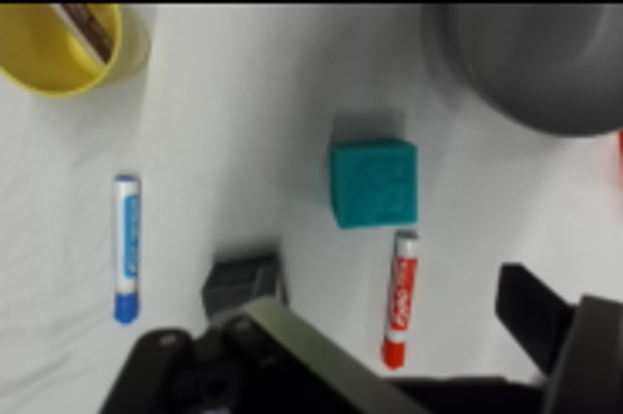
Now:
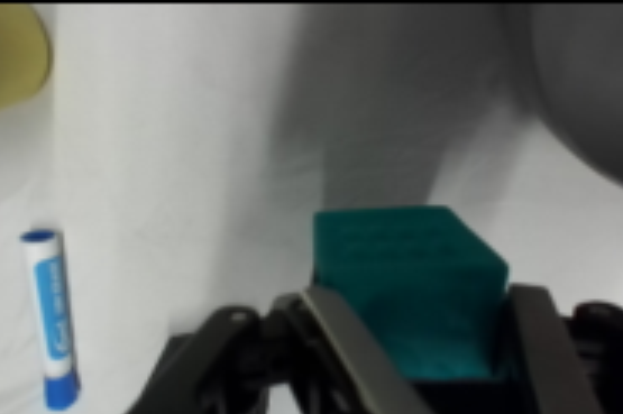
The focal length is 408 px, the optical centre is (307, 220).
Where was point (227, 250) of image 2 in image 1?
[261, 192]
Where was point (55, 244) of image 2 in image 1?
[136, 186]
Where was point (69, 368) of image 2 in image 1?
[134, 288]
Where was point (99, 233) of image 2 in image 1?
[168, 179]
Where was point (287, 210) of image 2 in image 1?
[305, 161]
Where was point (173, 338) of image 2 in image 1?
[217, 264]
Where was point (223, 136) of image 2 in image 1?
[263, 107]
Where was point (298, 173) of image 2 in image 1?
[313, 134]
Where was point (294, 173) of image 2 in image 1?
[311, 134]
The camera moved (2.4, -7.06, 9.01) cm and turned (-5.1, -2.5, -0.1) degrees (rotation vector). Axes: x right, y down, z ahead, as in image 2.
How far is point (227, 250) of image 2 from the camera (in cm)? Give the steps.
Match in image 1: (261, 192)
Lens distortion: small
Corrected for the turn = (261, 192) rotated by (5.1, 2.5, 0.1) degrees = (279, 155)
Shift in y = 155 − 250 = -95 px
Pixels from centre = 155 − 220 = -65 px
Depth = (focal length × move down − pixels from centre × move ahead) / shift = (408 × (-7.06) − (-65) × 9.01) / (-95) = (-2880.48 − (-585.65)) / (-95) = -2294.83 / (-95) = 24.2 cm
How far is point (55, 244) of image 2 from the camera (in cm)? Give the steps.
Match in image 1: (136, 186)
Lens distortion: small
Corrected for the turn = (136, 186) rotated by (5.1, 2.5, 0.1) degrees = (155, 150)
Shift in x = 155 − 55 = 100 px
Pixels from centre = 155 − 307 = -152 px
Depth = (focal length × move right − pixels from centre × move ahead) / shift = (408 × 2.4 − (-152) × 9.01) / 100 = (979.2 − (-1369.52)) / 100 = 2348.72 / 100 = 23.5 cm
